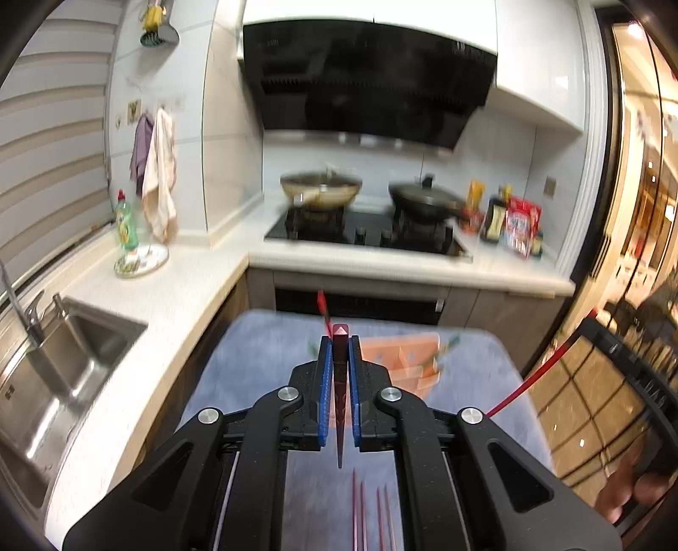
1. The spot at (434, 390) vs the spot at (128, 380): is the first one farther from the camera?
A. Yes B. No
A
2. How much distance separates the camera from the spot at (366, 186)?
A. 65.0cm B. 123.0cm
B
3. checking depth order, the spot at (486, 299) or the spot at (134, 262) nearer the camera?
A. the spot at (486, 299) B. the spot at (134, 262)
B
4. Give the depth of the spot at (259, 146) relative to the camera.
A. 110.3cm B. 220.6cm
A
5. What's the distance to the spot at (407, 196) from the camera position?
A. 369.8cm B. 88.9cm C. 181.3cm D. 754.1cm
B
6. Any idea how far the spot at (128, 380) is from the spot at (134, 262)?
A. 47.5cm B. 28.9cm
A
